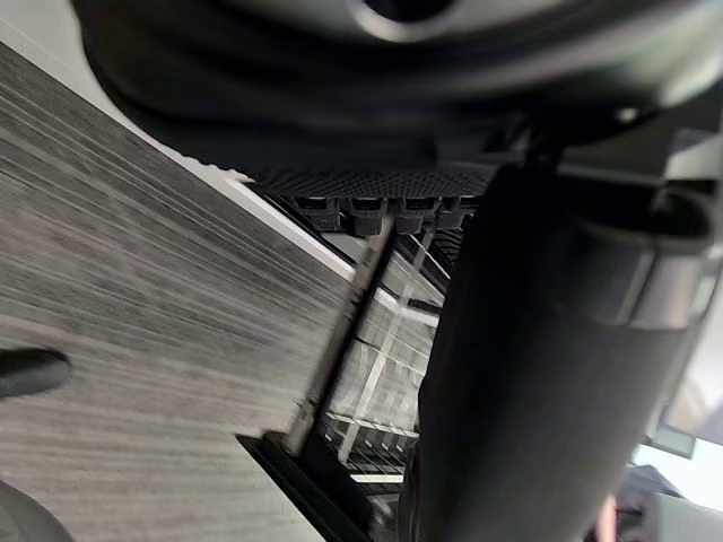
Q: Find the depth of the spot at pixel (25,339).
A: 48.9 cm.
Q: Depth reading at the spot at pixel (257,413)?
A: 81.5 cm.
Q: Identify whichever of the spot at pixel (263,335) and the spot at pixel (189,260) lies farther from the camera.
A: The spot at pixel (263,335).
Q: The spot at pixel (368,112) and the spot at pixel (122,468): how much farther off is the second one?
A: 56.3 cm.
